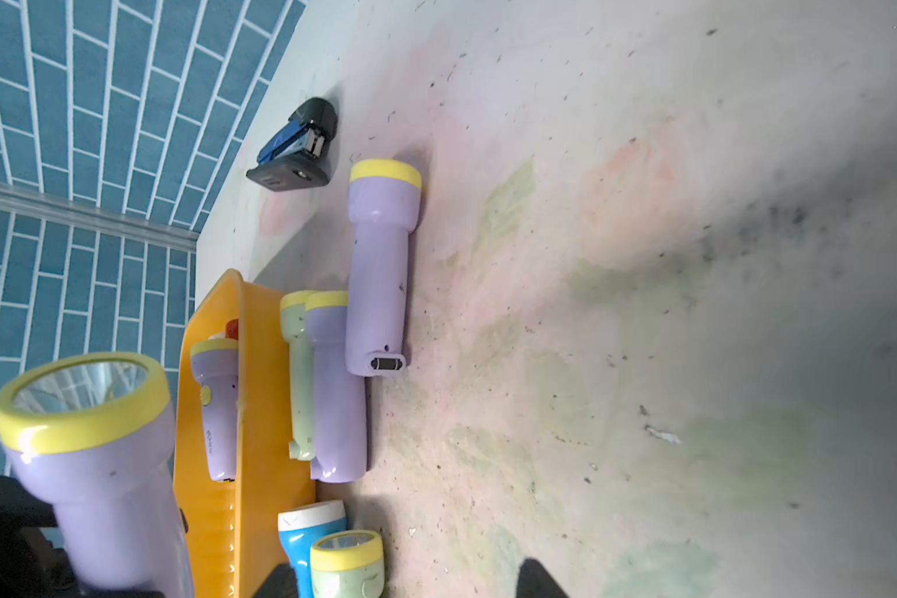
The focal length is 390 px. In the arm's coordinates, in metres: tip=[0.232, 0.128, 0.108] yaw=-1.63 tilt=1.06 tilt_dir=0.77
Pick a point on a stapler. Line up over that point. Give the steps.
Stapler: at (292, 166)
Going straight down, the gripper lands at: (599, 519)
Error right in the image ≈ -0.229 m
Error up in the image ≈ 0.244 m
Image right, in the arm's axes = (cos(yaw), sin(yaw)) = (cos(-1.63), sin(-1.63)) = (-0.059, -0.998)
Image up, in the arm's axes = (-sin(yaw), cos(yaw)) = (0.998, -0.059)
Move = error right · image right + error up · image up = -0.229 · (-0.059, -0.998) + 0.244 · (0.998, -0.059) = (0.257, 0.214) m
Goal = tip + move = (0.232, 0.128) + (0.257, 0.214) = (0.489, 0.342) m
Distance to move = √(0.257² + 0.214²) = 0.334 m
Lined up before the move (within 0.02 m)? 0.334 ≥ 0.02, so no
